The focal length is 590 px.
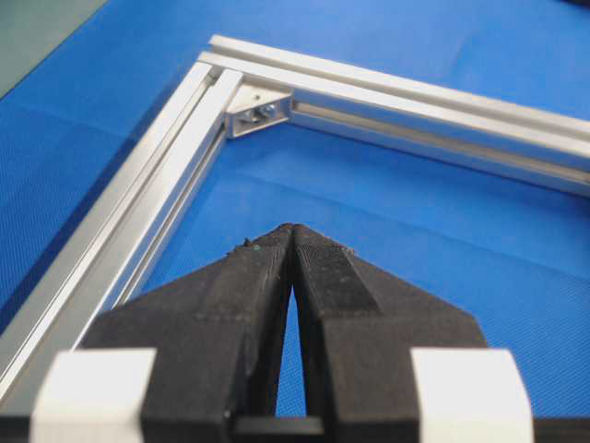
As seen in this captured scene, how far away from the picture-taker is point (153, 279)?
270 millimetres

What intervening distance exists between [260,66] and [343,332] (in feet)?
0.92

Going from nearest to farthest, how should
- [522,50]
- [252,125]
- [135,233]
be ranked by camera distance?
[135,233] < [252,125] < [522,50]

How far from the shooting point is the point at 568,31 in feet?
1.40

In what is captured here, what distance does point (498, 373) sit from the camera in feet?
0.22

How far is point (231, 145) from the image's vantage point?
33.0 centimetres

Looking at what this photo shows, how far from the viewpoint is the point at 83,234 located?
10.16 inches

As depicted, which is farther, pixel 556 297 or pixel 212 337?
pixel 556 297

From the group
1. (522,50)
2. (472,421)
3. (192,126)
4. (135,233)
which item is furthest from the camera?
(522,50)

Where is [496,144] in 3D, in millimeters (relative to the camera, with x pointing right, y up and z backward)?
(115, 40, -317)

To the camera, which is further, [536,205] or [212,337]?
[536,205]

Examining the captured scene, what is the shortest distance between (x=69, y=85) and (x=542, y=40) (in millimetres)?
325

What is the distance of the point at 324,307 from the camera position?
8.4 centimetres

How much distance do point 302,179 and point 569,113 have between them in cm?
18.1

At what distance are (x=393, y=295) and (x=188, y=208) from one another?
8.69 inches

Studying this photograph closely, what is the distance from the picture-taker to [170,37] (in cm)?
39.6

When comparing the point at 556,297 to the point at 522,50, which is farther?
the point at 522,50

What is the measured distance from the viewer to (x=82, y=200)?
29.9 centimetres

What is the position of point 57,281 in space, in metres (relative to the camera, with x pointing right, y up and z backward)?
(-0.094, -0.027, -0.242)

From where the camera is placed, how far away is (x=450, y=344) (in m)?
0.07

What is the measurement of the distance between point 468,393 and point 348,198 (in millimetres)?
245

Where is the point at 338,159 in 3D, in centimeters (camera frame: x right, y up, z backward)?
(3.0, 3.3, -32.8)

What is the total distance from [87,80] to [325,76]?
148 mm
